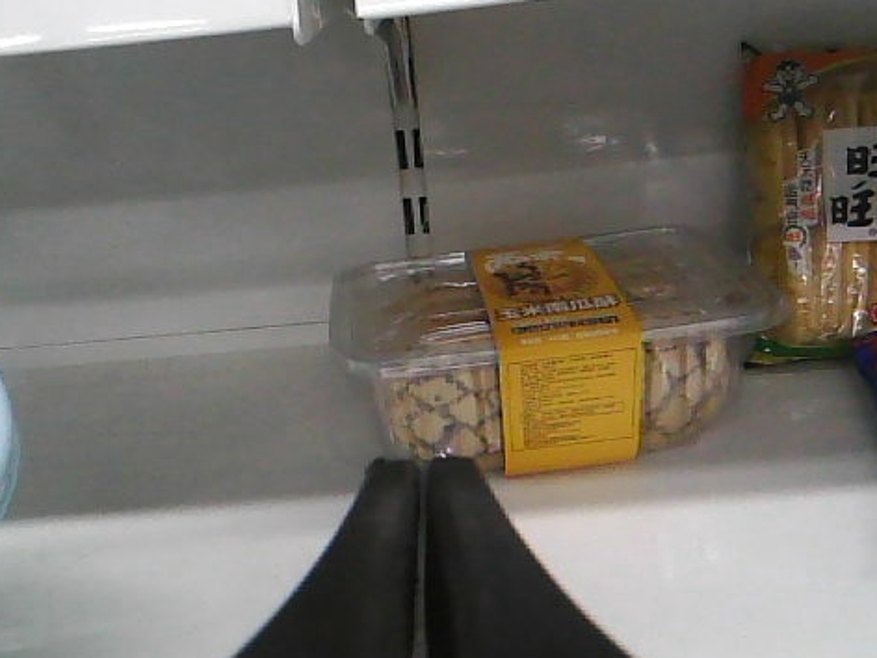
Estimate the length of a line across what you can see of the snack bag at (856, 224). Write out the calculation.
True span: about 17.6 cm
Edge pixels: (849, 50), (862, 334)
Span in pixels = sqrt((862 - 849)^2 + (334 - 50)^2) = 284 px
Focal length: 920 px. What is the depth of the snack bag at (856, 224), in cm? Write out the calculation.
Depth = focal length * true span / span in pixels = 920 * 17.6 / 284 = 57.0 cm
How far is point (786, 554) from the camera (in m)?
0.427
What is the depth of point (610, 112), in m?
0.625
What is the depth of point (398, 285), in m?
0.562
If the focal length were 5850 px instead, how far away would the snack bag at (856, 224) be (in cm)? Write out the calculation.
Depth = focal length * true span / span in pixels = 5850 * 17.6 / 284 = 362.5 cm
